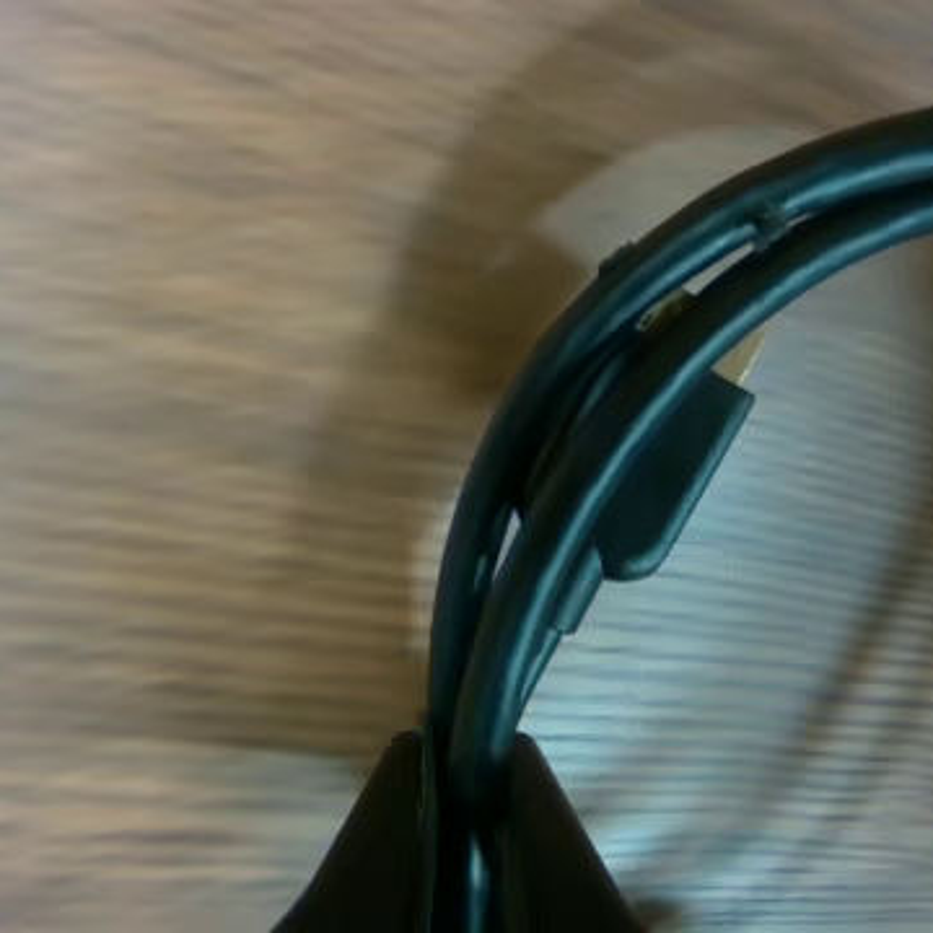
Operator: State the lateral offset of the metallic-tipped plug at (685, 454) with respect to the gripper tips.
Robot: Estimate: 0.9 inches to the right.
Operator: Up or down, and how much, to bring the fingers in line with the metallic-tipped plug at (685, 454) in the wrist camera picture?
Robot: Should be 1.4 inches up.
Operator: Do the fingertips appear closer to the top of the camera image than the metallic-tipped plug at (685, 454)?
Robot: No.
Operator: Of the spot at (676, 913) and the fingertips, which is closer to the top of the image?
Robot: The fingertips are closer to the top edge than the spot at (676, 913).
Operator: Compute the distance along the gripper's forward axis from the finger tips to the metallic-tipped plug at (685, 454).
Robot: Looks like 0.4 inches.
